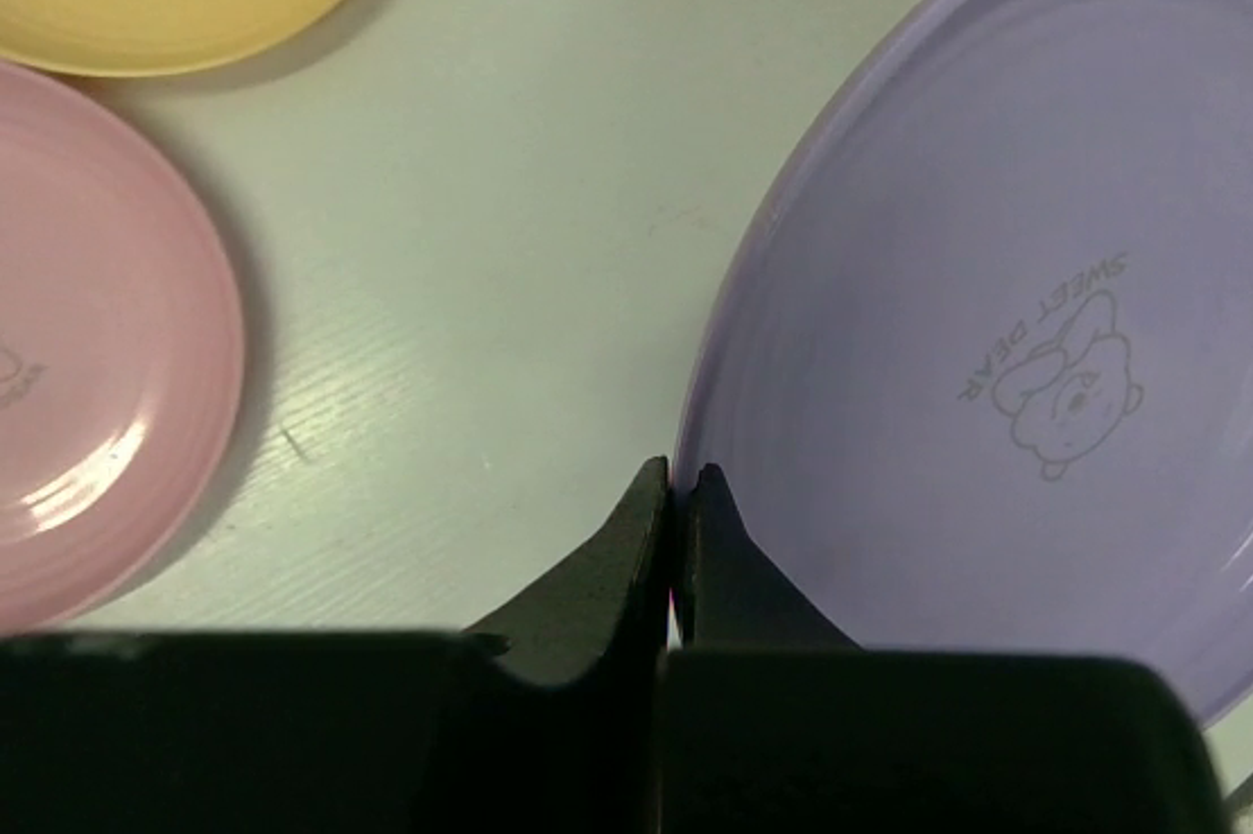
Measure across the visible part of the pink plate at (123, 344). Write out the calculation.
True span ≈ 15.9 cm
Edge pixels: (122, 123), (122, 584)
Span in pixels = 584 − 123 = 461 px
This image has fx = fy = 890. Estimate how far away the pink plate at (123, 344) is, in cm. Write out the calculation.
Distance = focal length × true span ÷ span in pixels = 890 × 15.9 ÷ 461 = 30.7 cm
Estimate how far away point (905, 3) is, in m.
0.404
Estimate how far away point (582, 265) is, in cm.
36.1
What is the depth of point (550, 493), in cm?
35.5
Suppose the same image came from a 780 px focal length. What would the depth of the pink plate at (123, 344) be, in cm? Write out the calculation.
Distance = focal length × true span ÷ span in pixels = 780 × 15.9 ÷ 461 = 26.9 cm
